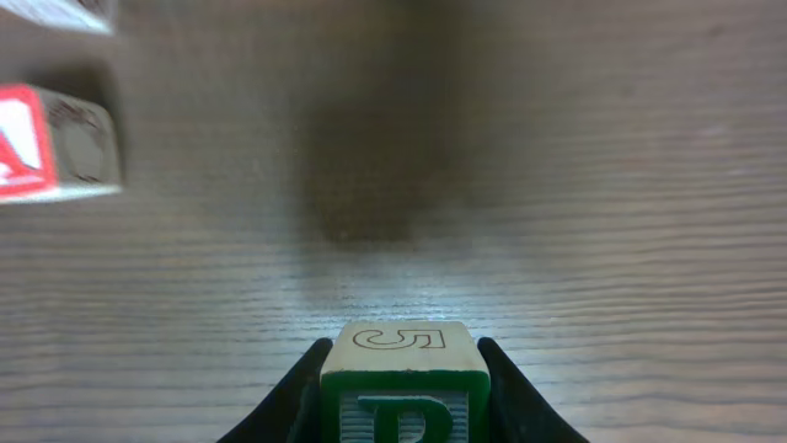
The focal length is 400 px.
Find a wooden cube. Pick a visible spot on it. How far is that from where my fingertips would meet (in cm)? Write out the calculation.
Where the fingertips would meet: at (392, 363), depth ≈ 9.5 cm
Wooden cube: at (406, 373), depth ≈ 6.9 cm
Forward = object depth - fingertip depth = 6.9 - 9.5 = -2.6 cm
Right of the fingertips ≈ 0.3 cm
Down from the fingertips ≈ -0.8 cm
Distance = √(forward² + right² + down²) = √((-2.6)² + 0.3² + (-0.8)²) = 2.7 cm
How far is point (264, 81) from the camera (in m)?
0.143
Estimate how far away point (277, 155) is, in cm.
14.5
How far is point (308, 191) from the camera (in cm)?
14.6
